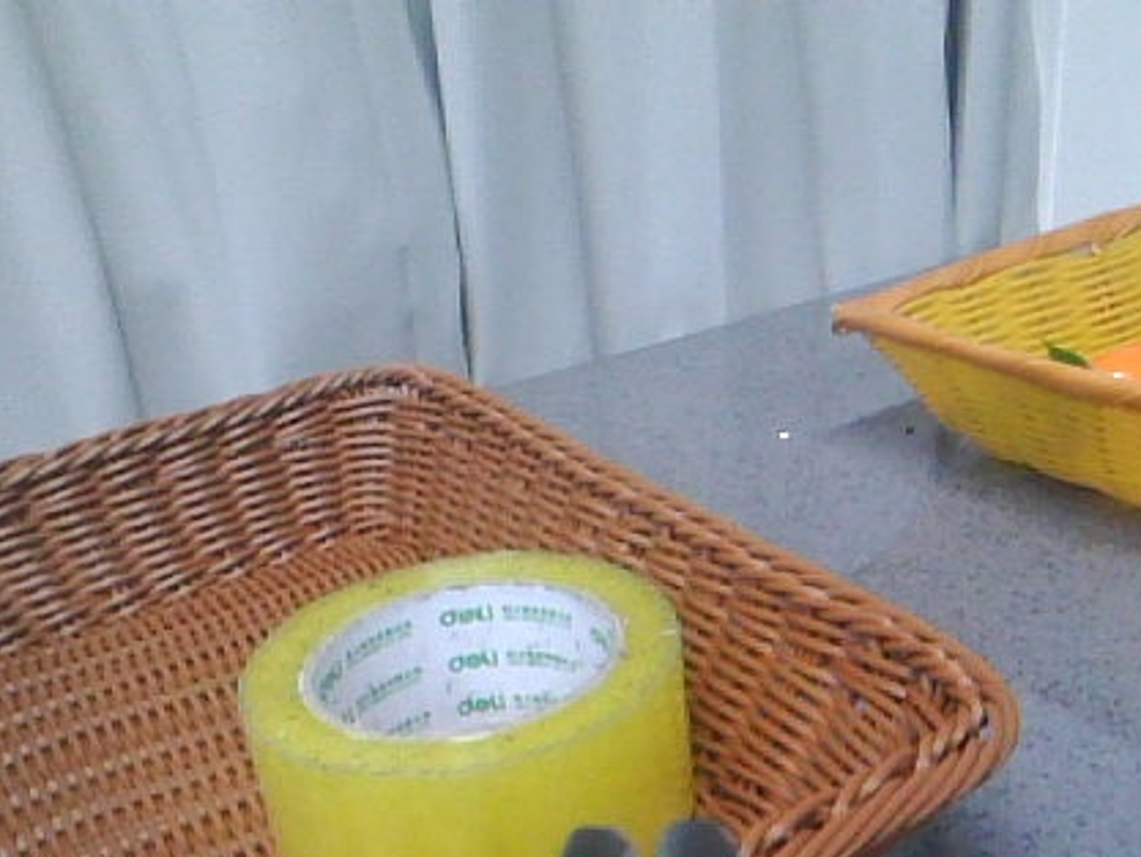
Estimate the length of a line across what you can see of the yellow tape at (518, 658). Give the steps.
Physical span ≈ 10.0 cm
Opposite edges: (266, 800), (681, 701)
Span in pixels = sqrt((681 - 266)^2 + (800 - 701)^2) = 427 px
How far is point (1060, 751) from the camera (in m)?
0.386
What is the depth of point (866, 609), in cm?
33.1
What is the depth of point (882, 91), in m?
0.778
